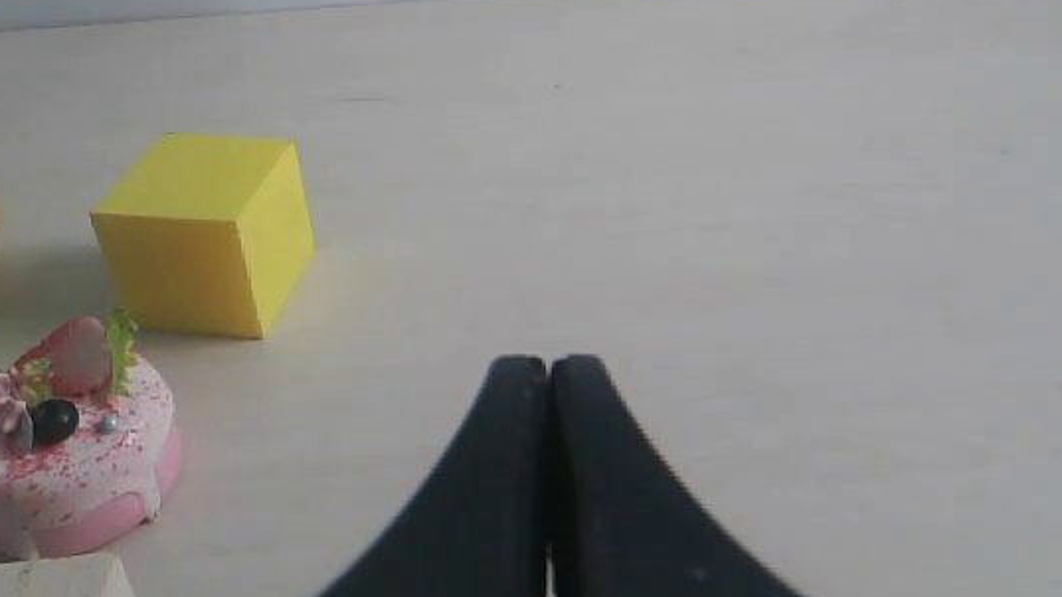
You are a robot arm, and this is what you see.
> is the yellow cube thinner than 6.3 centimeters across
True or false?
false
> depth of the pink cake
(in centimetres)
around 29.7 centimeters
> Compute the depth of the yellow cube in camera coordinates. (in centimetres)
around 36.1 centimeters
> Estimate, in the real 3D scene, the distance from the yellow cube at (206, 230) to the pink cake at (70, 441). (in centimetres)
around 8.9 centimeters
